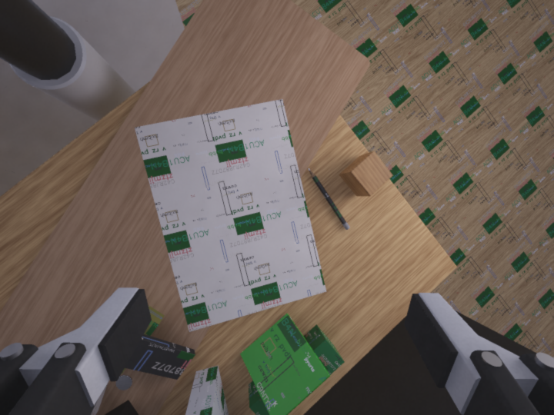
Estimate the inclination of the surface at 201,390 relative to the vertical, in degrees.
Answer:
0 deg
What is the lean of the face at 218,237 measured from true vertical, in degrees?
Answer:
90 deg
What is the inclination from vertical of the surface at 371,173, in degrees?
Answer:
90 deg
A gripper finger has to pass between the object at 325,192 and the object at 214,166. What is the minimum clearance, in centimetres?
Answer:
1.4 cm
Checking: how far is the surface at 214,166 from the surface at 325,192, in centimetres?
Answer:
16.7 cm
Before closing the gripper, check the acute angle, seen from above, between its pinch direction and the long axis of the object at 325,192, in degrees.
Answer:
55 deg
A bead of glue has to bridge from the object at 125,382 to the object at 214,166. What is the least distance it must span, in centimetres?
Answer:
9.9 cm
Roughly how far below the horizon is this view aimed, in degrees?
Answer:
82 deg
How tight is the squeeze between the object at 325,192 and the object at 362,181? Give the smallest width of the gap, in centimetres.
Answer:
3.2 cm
